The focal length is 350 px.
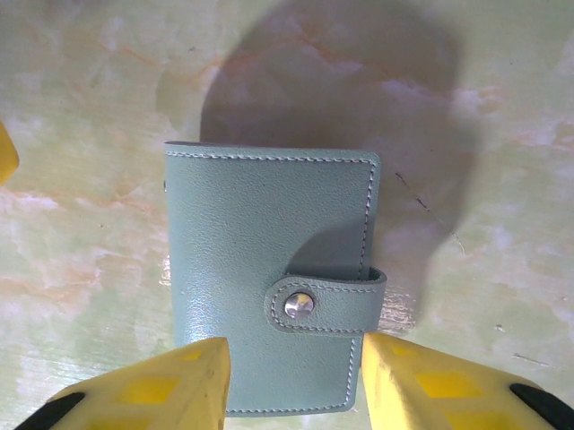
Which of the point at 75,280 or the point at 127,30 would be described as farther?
the point at 75,280

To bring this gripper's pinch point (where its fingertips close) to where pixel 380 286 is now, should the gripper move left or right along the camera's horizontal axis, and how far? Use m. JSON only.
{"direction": "right", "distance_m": 0.030}

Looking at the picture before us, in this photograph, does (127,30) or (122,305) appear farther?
(122,305)

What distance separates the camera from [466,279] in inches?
5.49

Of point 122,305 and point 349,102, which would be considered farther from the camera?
point 122,305

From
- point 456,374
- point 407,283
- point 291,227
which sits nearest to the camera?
point 456,374

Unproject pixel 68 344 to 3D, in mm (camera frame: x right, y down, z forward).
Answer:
(-105, 61, 164)

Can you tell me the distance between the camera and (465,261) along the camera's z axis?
0.451ft

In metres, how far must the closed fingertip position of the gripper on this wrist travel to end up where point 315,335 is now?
0.03

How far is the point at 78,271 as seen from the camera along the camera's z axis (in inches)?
6.04

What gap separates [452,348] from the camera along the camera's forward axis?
148 millimetres

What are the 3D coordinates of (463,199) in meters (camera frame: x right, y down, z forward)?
(0.066, -0.006, 0.131)

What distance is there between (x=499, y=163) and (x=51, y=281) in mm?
193

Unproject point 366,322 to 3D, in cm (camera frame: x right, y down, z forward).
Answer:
(2.7, 3.7, 12.2)

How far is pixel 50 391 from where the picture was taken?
17.3cm

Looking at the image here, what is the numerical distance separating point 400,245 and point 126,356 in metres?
0.14

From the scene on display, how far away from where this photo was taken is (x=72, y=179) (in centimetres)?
14.2

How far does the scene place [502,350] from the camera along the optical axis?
0.480 ft

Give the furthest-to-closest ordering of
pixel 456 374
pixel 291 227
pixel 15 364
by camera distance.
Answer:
pixel 15 364
pixel 291 227
pixel 456 374

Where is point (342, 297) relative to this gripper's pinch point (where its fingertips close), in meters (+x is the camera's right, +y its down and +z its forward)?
(0.016, -0.009, 0.026)

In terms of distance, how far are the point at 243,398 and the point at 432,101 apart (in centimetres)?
12.9

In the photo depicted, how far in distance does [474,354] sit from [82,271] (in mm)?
174

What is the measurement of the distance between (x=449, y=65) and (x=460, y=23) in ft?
0.04

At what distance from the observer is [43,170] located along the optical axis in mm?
142

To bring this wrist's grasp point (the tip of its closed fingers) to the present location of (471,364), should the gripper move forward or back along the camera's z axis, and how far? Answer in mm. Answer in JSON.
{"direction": "back", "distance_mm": 21}

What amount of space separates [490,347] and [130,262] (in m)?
0.16

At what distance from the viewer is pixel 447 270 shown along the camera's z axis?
0.456 feet
